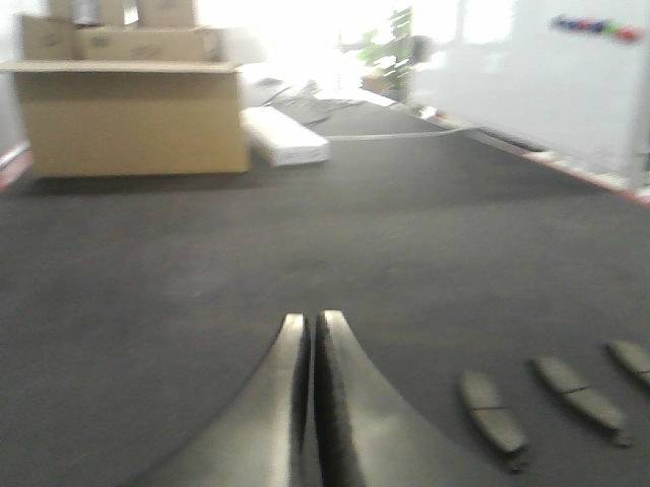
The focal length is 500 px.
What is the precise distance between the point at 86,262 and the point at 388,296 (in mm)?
439

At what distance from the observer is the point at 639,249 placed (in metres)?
0.815

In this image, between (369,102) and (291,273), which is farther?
(369,102)

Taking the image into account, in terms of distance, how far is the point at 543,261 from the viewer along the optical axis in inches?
30.09

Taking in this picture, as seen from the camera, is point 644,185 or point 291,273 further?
point 644,185

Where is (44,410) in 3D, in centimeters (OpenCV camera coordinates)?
(-24.4, 17.2, 46.1)

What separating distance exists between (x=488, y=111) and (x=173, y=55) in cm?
100.1

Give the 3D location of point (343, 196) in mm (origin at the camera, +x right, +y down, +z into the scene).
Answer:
(66, -53, 1039)

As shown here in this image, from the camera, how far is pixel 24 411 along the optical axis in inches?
18.15

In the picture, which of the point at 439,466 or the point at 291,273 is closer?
the point at 439,466

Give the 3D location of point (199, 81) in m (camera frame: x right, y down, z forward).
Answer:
(-0.242, -0.302, 1.085)

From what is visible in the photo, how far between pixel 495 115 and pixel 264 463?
166.3cm

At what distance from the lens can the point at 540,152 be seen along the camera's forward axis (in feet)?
4.567

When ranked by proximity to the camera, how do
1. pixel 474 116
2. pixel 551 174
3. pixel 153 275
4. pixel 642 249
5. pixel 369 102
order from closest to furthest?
1. pixel 153 275
2. pixel 642 249
3. pixel 551 174
4. pixel 474 116
5. pixel 369 102

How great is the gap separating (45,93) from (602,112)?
1231 millimetres

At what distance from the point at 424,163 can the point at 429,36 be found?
0.870 metres

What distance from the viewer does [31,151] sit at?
106.9cm

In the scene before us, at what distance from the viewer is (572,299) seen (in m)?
0.659

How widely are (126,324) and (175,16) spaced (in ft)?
3.013

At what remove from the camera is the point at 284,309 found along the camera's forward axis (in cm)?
62.4

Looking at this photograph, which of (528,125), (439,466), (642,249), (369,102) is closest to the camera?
(439,466)

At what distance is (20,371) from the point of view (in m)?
0.511

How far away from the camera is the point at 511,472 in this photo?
0.408 metres
